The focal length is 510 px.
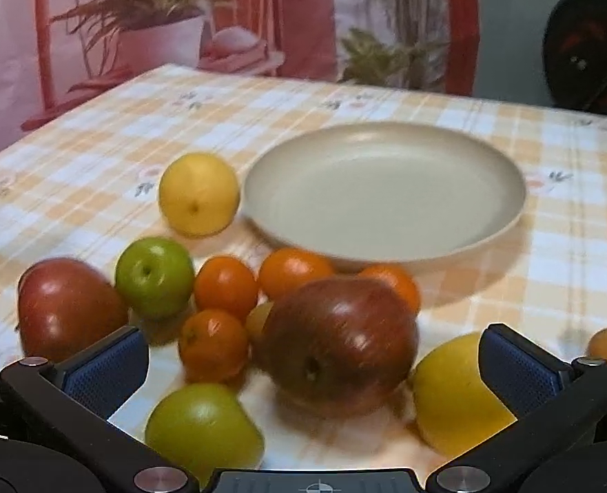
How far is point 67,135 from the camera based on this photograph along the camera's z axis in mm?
530

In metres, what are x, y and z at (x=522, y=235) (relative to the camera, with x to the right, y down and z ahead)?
(0.146, -0.006, 0.322)

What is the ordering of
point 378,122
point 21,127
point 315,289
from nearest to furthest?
point 315,289 < point 378,122 < point 21,127

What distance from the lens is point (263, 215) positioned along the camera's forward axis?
0.342 metres

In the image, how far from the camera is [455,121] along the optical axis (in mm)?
486

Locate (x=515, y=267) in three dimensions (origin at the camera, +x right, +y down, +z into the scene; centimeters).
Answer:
(12.9, 1.4, 29.5)

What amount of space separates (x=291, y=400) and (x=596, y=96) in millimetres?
1413

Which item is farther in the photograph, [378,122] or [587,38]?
[587,38]

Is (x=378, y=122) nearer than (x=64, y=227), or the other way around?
(x=64, y=227)

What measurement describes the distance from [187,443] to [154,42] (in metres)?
0.723

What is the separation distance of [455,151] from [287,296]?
0.236 m

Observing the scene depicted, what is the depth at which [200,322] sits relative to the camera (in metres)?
0.237

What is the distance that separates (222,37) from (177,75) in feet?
0.527

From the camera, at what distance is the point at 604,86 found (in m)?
1.199

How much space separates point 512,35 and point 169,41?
118.1cm

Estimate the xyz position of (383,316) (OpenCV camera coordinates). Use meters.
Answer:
(0.031, 0.028, 0.199)

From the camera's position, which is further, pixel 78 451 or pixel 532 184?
pixel 532 184

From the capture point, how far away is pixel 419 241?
32.0cm

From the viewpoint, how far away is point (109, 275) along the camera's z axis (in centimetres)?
32.1

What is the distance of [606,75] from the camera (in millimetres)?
1176

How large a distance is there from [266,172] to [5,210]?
9.54 inches

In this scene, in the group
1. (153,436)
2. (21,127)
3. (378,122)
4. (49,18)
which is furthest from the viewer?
(21,127)

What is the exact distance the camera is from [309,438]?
21.6cm
